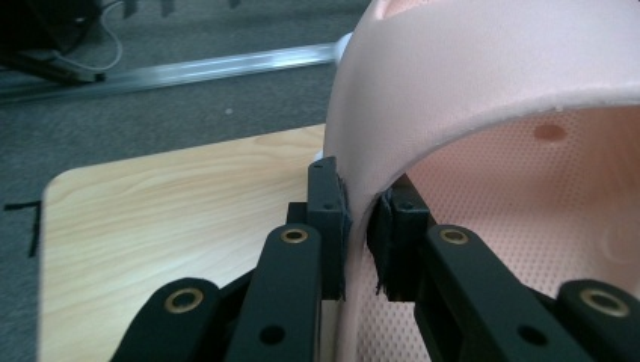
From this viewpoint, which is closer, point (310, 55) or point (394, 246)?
point (394, 246)

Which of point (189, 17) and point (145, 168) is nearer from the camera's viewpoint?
point (145, 168)

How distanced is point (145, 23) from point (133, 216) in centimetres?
121.3

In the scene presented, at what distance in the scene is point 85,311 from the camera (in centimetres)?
27.9

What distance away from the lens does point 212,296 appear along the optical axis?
0.06 meters

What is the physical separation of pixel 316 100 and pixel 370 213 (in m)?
1.13

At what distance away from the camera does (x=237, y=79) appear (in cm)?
117.4

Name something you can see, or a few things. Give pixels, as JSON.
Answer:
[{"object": "dimpled footbed", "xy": [521, 227]}]

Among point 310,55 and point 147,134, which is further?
point 310,55

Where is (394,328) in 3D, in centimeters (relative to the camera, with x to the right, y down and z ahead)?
(2.7, 5.3, 11.8)

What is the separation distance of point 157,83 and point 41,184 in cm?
46.3

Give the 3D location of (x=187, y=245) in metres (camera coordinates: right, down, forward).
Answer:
(-0.125, 0.060, 0.310)

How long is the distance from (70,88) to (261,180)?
1111 mm

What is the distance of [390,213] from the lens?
3.20 inches

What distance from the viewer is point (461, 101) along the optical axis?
0.07m

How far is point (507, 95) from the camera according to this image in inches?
2.74

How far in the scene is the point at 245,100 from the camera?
114.2cm

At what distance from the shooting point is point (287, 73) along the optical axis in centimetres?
121.0
